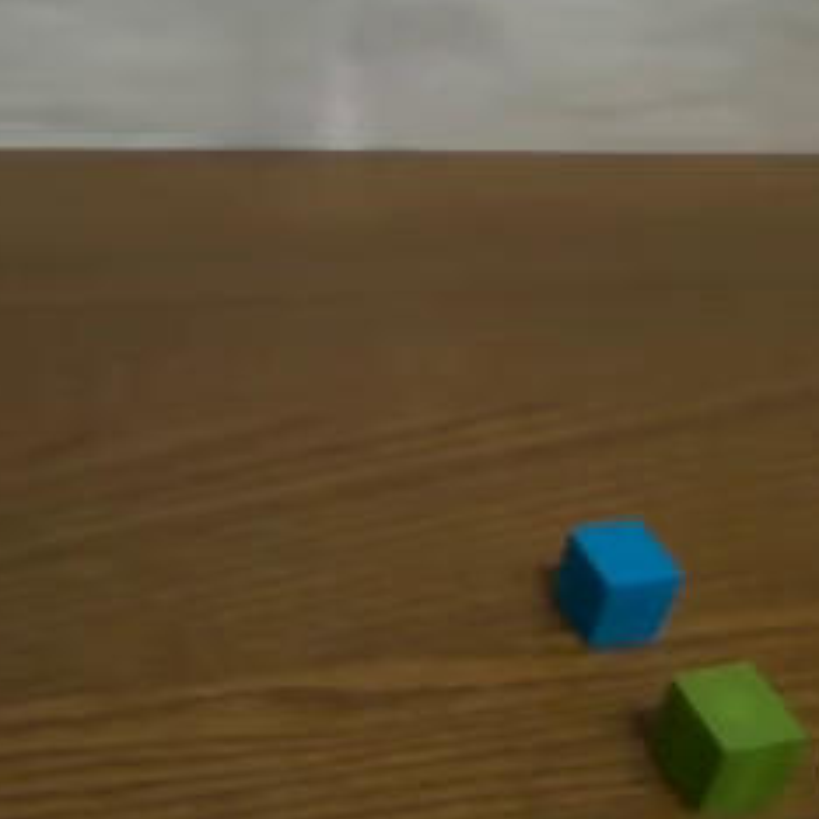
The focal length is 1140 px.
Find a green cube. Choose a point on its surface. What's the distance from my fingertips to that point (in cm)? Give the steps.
Where the fingertips would meet: pixel (285, 726), depth ≈ 9.6 cm
Green cube: pixel (722, 736), depth ≈ 30.0 cm
Ahead = object depth − fingertip depth = 30.0 − 9.6 = 20.4 cm
Right of the fingertips ≈ 11.7 cm
Down from the fingertips ≈ 7.8 cm
Total distance = √(ahead² + right² + down²) = √(20.4² + 11.7² + 7.8²) = 24.8 cm
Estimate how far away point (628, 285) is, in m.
0.58
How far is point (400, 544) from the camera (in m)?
0.38
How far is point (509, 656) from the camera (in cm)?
34.5
